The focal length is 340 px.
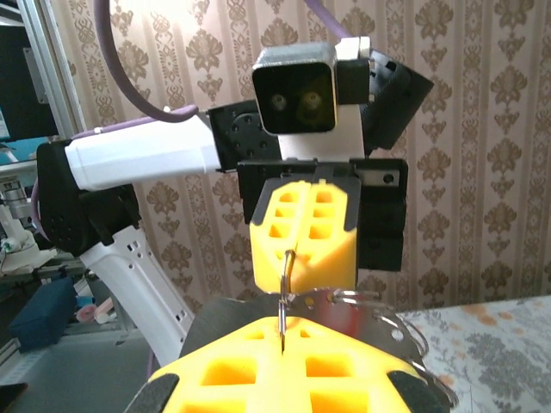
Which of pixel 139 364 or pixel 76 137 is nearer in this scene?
pixel 76 137

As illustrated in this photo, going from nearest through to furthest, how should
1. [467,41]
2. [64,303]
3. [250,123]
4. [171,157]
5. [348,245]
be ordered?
1. [348,245]
2. [250,123]
3. [171,157]
4. [467,41]
5. [64,303]

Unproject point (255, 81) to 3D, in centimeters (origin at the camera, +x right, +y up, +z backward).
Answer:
(-1.2, 6.3, -17.0)

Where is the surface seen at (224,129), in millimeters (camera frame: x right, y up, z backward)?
(-45, 65, -283)

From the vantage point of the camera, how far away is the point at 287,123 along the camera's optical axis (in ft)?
0.606

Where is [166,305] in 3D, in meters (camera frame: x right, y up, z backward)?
(-0.137, -0.122, -0.412)

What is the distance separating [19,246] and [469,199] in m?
1.359

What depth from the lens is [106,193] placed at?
1.226 feet

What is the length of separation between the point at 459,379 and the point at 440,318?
0.500 feet

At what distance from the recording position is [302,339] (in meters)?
0.076

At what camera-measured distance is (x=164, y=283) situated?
42.4 cm

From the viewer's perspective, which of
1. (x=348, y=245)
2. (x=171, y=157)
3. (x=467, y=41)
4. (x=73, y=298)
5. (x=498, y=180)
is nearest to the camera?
(x=348, y=245)

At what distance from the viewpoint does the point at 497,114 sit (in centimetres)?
65.3

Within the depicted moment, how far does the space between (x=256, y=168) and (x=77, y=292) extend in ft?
3.006

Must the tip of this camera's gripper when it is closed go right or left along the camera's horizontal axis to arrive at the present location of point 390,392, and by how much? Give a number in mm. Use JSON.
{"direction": "right", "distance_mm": 18}

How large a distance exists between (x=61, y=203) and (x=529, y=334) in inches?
29.74

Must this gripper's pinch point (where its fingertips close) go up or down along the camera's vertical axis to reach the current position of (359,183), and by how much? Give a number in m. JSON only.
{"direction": "up", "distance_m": 0.047}

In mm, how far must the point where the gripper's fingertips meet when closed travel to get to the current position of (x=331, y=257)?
55

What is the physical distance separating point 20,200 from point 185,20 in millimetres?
542

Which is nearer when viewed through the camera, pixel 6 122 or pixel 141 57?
pixel 141 57

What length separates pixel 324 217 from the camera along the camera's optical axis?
165 millimetres

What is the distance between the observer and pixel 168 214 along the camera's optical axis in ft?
2.355

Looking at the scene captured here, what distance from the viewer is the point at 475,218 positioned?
716 mm

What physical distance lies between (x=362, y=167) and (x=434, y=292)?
2.245 feet

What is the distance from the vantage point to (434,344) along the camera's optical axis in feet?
1.968

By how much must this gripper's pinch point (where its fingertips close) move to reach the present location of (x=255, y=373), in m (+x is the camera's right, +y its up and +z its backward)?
(-0.006, 0.001, 0.023)
